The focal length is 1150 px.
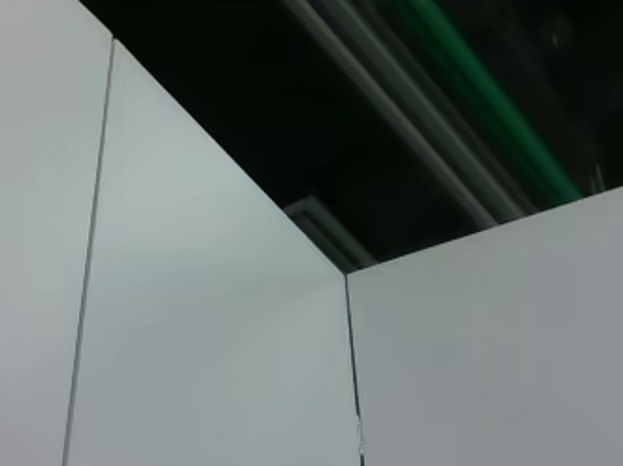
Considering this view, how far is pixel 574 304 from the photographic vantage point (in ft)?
3.77

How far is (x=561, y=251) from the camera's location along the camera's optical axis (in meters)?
1.20

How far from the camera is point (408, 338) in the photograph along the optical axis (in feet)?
3.99

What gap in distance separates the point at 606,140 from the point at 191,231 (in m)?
2.73

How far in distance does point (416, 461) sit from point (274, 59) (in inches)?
77.84

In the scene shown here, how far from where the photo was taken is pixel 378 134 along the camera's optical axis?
3.15m

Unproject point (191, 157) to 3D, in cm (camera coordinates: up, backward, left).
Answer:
(6.9, -103.8, 10.8)

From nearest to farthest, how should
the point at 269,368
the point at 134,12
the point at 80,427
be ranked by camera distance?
the point at 80,427 → the point at 269,368 → the point at 134,12

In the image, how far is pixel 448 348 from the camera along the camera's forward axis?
46.59 inches

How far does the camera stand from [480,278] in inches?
48.42

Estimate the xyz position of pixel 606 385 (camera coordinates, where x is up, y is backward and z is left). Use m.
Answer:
(-0.137, -1.070, -0.263)

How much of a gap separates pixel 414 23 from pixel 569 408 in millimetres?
2127

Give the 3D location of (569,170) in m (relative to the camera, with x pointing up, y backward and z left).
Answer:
(0.190, -3.587, -0.775)

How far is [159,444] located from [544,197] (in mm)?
2880

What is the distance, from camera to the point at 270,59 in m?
2.96

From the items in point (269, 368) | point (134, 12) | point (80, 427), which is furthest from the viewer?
point (134, 12)

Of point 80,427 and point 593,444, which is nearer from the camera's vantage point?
point 80,427

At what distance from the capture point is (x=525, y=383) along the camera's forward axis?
3.646 feet

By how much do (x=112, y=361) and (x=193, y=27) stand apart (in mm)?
2186

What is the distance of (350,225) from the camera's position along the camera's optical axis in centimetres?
346.8

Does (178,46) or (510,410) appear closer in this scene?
(510,410)

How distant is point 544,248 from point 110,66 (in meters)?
0.51

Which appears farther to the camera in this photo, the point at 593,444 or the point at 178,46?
the point at 178,46
